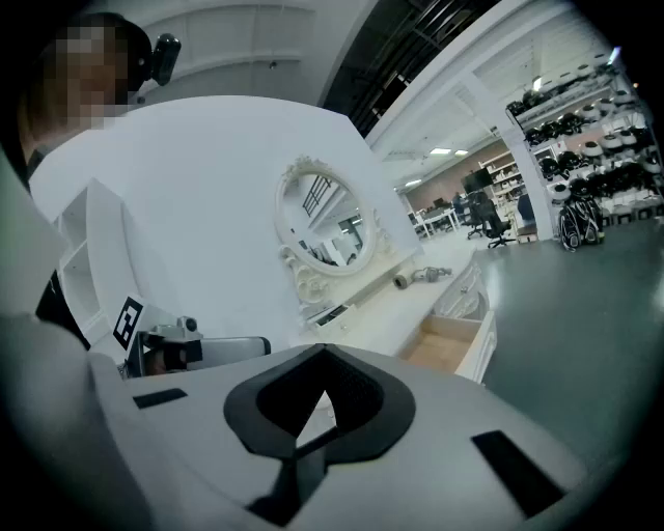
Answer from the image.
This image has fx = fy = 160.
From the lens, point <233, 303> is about 25 in away.
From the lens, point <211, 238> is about 24 in away.
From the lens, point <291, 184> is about 30 in away.
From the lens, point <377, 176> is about 40 in away.
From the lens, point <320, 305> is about 28 in away.
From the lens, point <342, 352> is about 4 in away.
